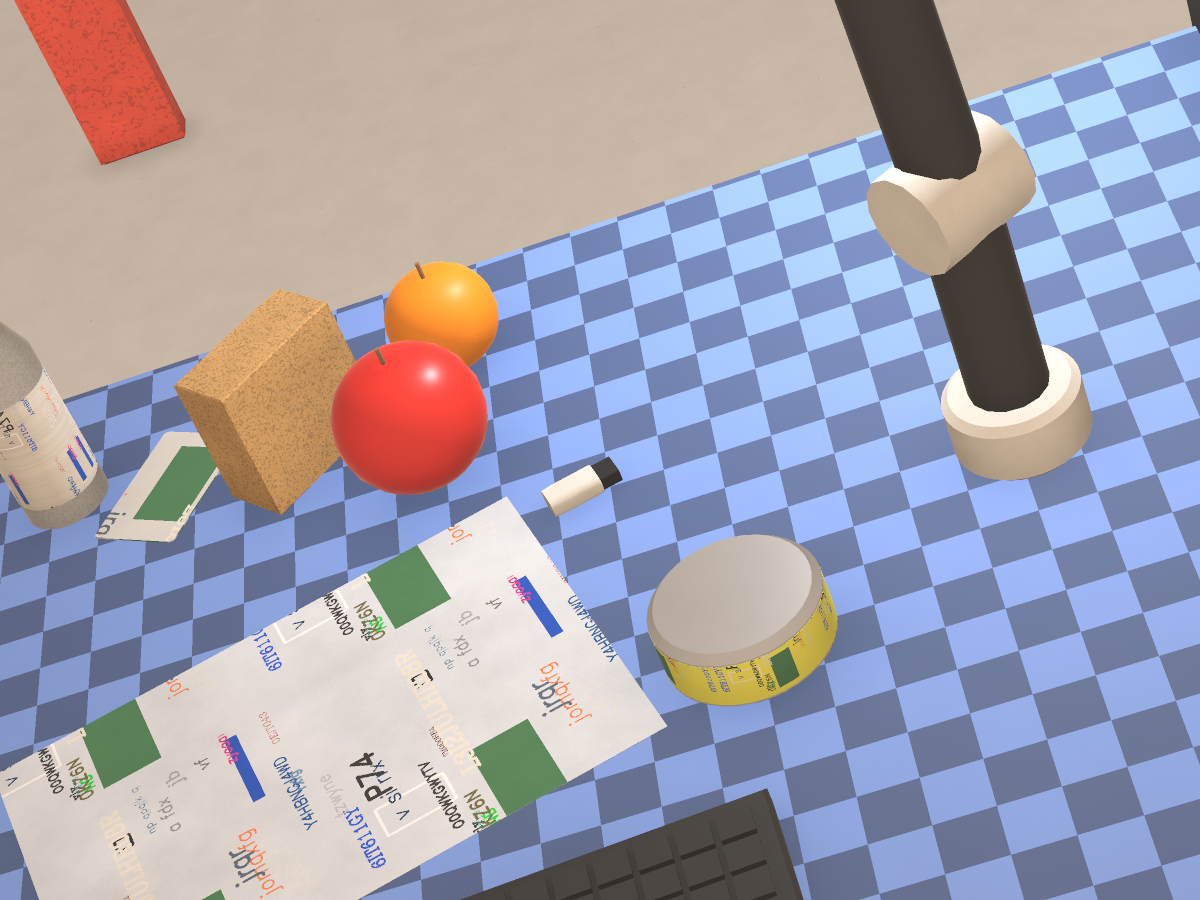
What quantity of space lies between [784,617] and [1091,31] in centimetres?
203.2

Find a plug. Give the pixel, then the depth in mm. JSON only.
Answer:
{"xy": [581, 486], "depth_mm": 1450}

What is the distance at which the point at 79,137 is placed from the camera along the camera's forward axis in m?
3.757

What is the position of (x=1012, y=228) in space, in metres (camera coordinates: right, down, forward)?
(0.219, -0.118, 1.514)

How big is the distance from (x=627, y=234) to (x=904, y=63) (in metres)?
0.412

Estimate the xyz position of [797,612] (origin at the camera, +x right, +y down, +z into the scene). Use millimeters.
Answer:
(90, 74, 1294)

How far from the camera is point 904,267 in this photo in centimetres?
151.9

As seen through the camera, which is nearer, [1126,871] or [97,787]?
[1126,871]

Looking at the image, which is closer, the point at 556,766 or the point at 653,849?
the point at 653,849

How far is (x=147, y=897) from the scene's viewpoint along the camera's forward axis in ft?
4.401

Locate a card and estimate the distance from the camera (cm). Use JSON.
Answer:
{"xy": [162, 491], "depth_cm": 158.0}

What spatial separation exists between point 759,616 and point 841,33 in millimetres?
2143

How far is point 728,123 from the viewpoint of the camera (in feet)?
10.792

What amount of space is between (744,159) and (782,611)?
1970mm

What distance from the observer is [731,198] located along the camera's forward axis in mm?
1618

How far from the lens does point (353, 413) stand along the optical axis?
4.803 ft

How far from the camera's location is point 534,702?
4.452 ft

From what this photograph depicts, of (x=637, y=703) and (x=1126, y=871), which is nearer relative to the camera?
(x=1126, y=871)

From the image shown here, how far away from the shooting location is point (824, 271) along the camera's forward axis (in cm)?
153.9
